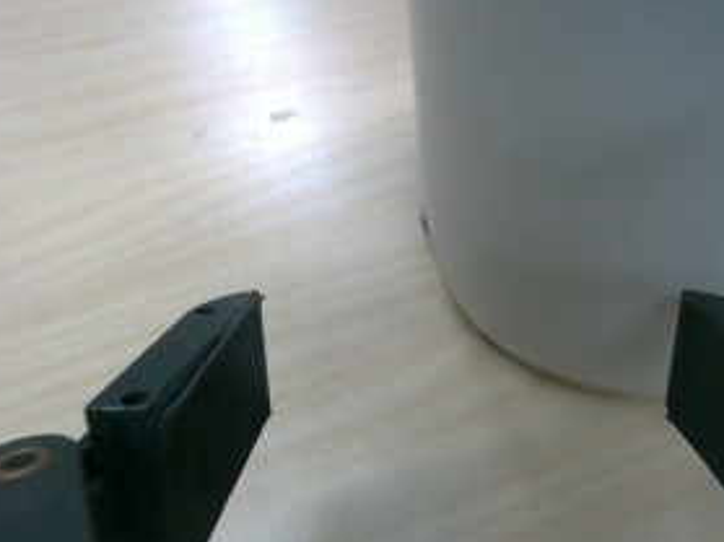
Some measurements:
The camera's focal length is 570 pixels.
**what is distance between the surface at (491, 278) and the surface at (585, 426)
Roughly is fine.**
About 5cm.

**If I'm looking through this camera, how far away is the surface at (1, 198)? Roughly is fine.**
About 22cm.

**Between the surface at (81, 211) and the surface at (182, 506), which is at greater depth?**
The surface at (81, 211).

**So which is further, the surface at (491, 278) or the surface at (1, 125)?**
The surface at (1, 125).

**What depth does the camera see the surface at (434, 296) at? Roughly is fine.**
About 17cm.

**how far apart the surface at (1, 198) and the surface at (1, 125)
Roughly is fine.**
About 5cm.

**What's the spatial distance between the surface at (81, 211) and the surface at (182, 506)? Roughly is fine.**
About 17cm.

